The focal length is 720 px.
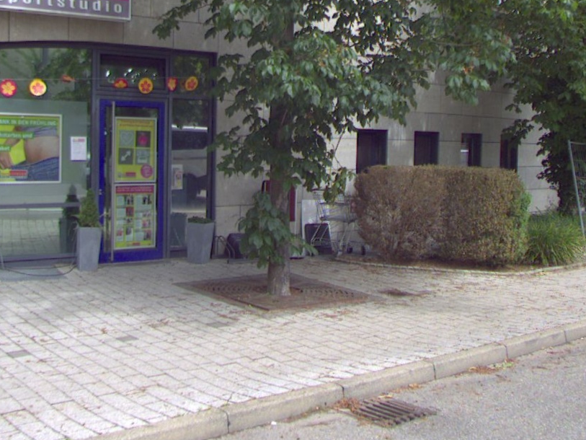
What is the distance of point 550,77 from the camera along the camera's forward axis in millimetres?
12947

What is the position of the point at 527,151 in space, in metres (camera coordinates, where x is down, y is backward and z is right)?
(-1.48, -15.98, 5.67)

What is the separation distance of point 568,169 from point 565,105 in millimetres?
1421

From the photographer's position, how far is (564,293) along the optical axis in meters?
8.98

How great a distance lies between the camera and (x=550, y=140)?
43.4 ft

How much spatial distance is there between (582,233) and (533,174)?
4.29 m

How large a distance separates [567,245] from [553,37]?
3.16 m

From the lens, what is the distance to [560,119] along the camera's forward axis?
40.2ft

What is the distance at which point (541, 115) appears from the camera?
1242 cm

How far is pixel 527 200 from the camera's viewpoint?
636 inches

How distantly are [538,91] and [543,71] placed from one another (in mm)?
858

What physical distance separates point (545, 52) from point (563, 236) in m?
3.51

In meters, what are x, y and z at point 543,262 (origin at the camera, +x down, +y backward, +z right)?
(0.61, -11.55, 4.29)

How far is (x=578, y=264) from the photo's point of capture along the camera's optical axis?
37.8 feet

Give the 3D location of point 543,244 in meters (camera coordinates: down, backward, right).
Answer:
(0.33, -11.50, 4.29)

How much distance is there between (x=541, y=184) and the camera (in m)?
16.6

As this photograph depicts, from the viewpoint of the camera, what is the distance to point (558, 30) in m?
10.9
